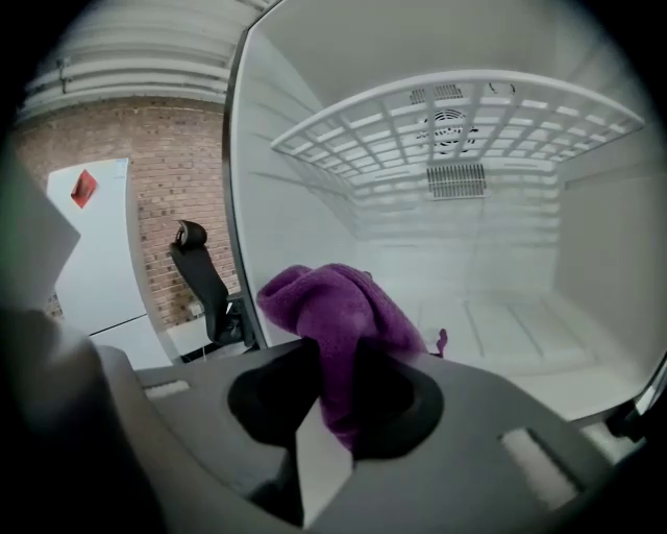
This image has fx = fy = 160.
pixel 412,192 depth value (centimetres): 22.5
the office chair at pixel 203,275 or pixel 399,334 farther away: office chair at pixel 203,275
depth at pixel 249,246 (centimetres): 11.7
